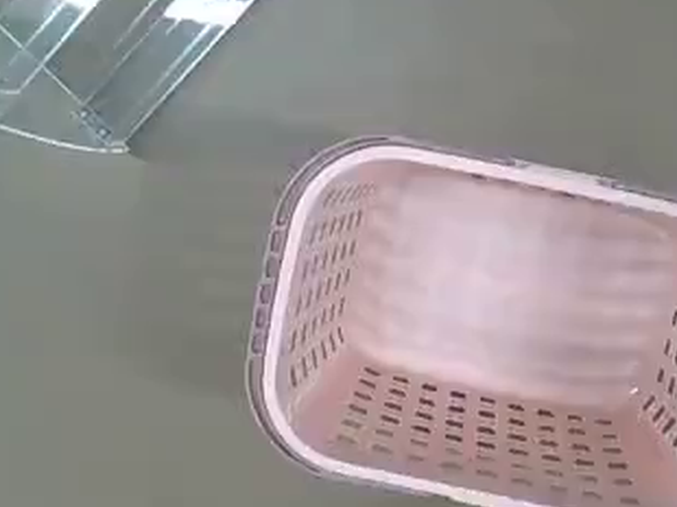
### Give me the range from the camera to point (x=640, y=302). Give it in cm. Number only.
61.4

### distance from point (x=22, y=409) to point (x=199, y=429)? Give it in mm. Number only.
145

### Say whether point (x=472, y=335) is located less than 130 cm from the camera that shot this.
Yep

